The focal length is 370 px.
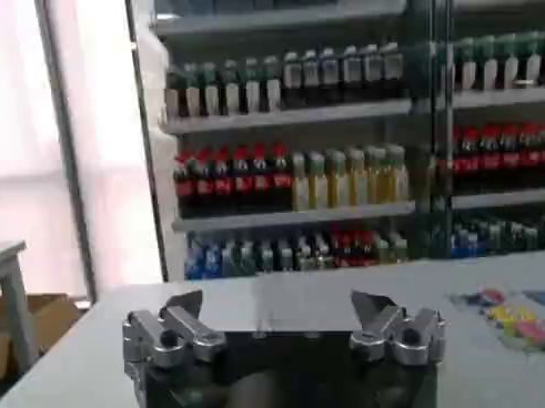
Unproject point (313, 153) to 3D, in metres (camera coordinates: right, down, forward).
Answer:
(0.155, -0.191, 1.402)

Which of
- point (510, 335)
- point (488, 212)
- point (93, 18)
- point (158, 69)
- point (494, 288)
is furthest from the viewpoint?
point (93, 18)

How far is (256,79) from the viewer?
4.259 feet

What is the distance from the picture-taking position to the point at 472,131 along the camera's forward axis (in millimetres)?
1405

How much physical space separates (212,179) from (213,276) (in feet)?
1.19

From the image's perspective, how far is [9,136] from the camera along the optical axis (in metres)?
1.84

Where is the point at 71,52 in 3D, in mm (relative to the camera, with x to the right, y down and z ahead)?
(-1010, -761, 1779)

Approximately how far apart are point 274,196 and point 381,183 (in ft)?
1.28

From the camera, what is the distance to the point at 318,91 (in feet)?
4.36

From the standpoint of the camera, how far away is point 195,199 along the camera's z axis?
134.3cm

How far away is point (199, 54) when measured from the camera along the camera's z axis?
1549 mm

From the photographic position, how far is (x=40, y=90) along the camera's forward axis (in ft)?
5.92

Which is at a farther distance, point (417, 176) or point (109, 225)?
point (109, 225)

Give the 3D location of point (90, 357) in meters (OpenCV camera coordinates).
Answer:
(-0.208, 0.176, 0.404)

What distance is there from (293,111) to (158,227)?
0.62 m

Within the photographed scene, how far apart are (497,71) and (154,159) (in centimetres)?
124.4

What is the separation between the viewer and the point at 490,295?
19.31 inches

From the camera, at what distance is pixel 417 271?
583 mm

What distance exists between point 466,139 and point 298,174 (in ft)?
2.07

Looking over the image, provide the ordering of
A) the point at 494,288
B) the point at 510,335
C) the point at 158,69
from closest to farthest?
the point at 510,335 → the point at 494,288 → the point at 158,69

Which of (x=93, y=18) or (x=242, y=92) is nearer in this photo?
(x=242, y=92)

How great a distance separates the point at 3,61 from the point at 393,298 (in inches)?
84.84

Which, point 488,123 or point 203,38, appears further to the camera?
point 488,123
